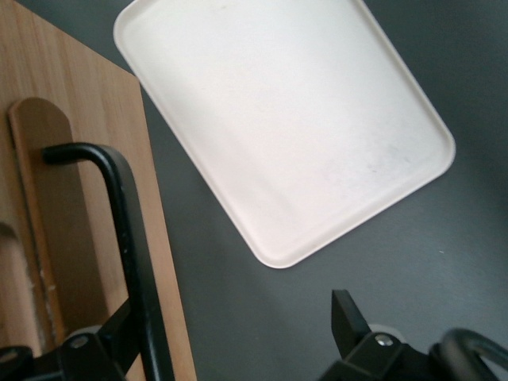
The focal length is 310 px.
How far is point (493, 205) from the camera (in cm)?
35.8
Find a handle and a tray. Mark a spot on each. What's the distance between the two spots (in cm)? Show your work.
Handle: at (128, 230), depth ≈ 12.0 cm
Tray: at (286, 119), depth ≈ 37.7 cm
Gap in the image plane ≈ 13.5 cm
Depth gap = 37.7 − 12.0 = 25.7 cm
Total distance = √(gap in the image plane² + depth gap²) = √(13.5² + 25.7²) = 29.0 cm
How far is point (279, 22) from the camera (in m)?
0.368
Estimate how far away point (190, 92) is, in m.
0.388
